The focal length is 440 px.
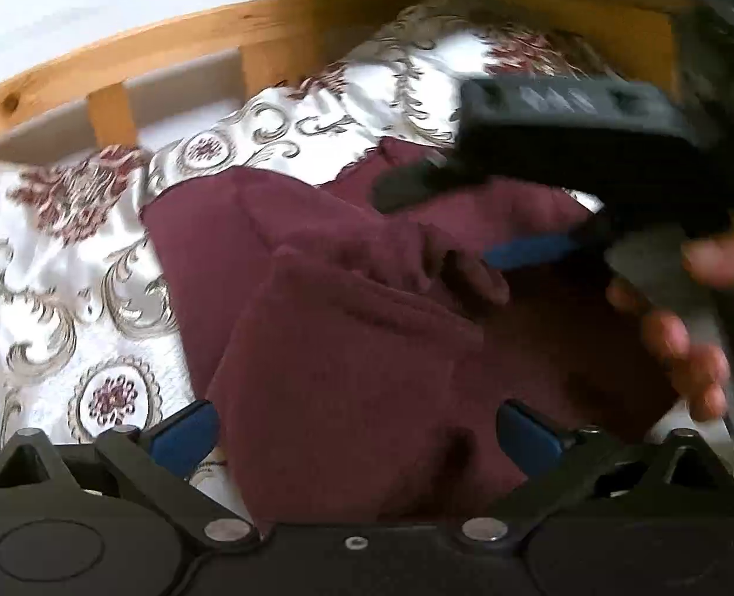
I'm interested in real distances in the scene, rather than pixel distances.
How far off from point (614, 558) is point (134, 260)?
1.108ft

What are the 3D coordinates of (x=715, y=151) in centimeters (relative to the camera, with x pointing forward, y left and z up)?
(10.8, -11.9, 5.0)

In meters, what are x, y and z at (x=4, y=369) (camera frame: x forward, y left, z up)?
(0.232, 0.258, -0.052)

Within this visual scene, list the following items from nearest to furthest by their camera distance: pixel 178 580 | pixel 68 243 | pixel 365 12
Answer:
1. pixel 178 580
2. pixel 68 243
3. pixel 365 12

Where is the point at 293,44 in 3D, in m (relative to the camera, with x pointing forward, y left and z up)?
(0.474, 0.090, 0.314)

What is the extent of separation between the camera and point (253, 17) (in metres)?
0.427

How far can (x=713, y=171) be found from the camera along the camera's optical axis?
0.375 ft

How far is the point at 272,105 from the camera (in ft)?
1.459

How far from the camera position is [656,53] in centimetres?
38.2

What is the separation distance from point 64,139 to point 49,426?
34.1 centimetres

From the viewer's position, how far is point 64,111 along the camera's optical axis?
0.364m

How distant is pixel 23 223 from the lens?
324 millimetres

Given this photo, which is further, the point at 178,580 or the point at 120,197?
the point at 120,197

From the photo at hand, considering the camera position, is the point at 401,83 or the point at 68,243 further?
the point at 401,83

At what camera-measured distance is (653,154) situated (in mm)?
116

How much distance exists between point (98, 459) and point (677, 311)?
0.194 metres

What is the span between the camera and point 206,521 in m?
0.061

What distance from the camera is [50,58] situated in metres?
0.358

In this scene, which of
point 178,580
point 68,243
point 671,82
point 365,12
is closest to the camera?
point 178,580

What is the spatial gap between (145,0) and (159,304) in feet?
1.321

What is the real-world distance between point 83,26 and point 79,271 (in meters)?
0.319

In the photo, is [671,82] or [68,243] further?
[671,82]

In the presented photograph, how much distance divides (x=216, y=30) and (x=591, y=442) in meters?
0.519
